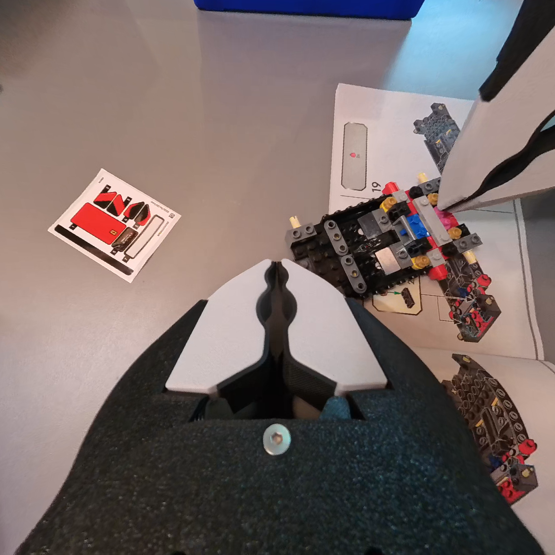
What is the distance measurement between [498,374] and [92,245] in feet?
0.799

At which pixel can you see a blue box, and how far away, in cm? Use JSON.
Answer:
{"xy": [300, 7], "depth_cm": 19.4}

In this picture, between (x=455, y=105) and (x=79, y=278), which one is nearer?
(x=79, y=278)

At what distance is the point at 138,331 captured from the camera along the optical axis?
0.137m

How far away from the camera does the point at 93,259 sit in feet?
0.480

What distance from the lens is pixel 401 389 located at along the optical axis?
6.3cm

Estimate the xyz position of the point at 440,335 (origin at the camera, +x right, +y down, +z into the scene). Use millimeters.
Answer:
(96, 34, 136)

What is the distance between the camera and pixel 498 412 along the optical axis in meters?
0.112

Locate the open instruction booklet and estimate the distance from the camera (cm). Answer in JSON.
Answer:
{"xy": [390, 135], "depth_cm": 17.2}

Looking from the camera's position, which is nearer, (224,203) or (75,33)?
(224,203)

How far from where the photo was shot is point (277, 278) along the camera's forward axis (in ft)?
0.462

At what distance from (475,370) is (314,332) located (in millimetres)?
102

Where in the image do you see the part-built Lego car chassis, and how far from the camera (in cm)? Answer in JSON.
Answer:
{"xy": [375, 246], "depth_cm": 14.1}

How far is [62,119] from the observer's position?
0.169 meters

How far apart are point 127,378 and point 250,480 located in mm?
45

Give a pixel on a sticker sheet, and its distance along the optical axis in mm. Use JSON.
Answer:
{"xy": [114, 225], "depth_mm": 152}

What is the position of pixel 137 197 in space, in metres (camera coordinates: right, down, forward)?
(-0.094, -0.054, 0.157)

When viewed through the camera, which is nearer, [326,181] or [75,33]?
[326,181]

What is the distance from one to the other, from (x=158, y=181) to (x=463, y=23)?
0.944 ft

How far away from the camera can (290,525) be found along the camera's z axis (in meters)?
0.039

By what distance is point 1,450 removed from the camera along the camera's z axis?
0.398ft
